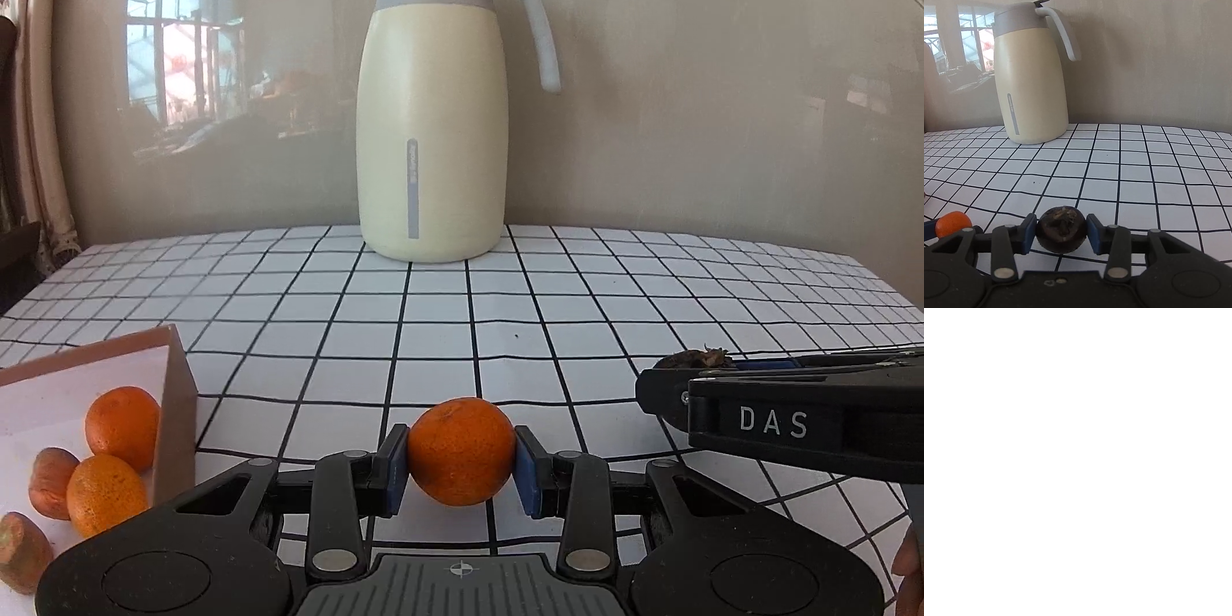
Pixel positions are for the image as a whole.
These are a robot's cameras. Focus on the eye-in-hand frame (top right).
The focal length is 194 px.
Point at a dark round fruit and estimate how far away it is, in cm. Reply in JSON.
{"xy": [1061, 232], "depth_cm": 12.3}
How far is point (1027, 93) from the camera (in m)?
0.312
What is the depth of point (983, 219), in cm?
22.2
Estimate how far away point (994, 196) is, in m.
0.258
